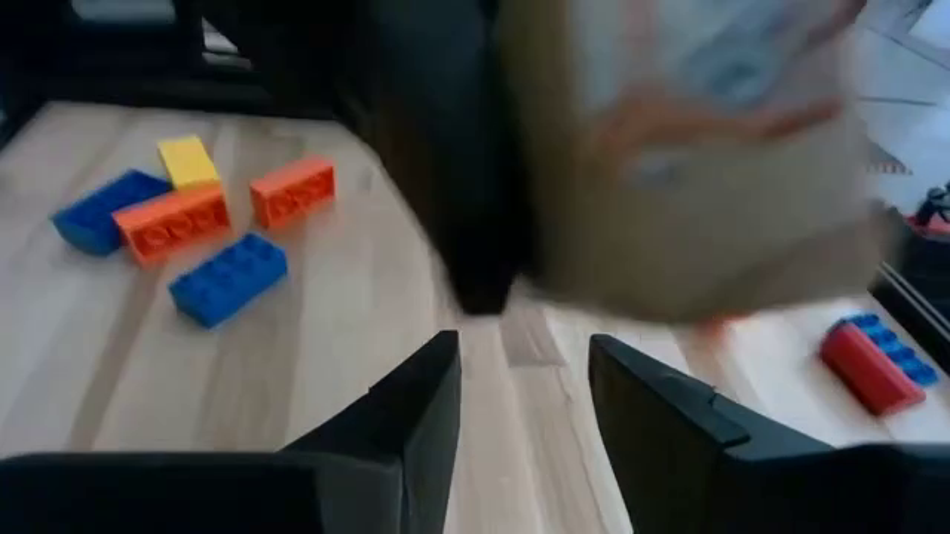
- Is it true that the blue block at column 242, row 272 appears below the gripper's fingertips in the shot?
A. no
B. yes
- A. no
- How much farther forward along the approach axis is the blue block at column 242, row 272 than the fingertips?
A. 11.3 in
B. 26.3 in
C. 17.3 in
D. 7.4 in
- D. 7.4 in
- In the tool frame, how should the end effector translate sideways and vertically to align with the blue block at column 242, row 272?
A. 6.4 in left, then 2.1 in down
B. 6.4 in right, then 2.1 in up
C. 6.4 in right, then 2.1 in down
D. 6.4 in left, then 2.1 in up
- A. 6.4 in left, then 2.1 in down
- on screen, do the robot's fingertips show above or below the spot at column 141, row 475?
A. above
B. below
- A. above
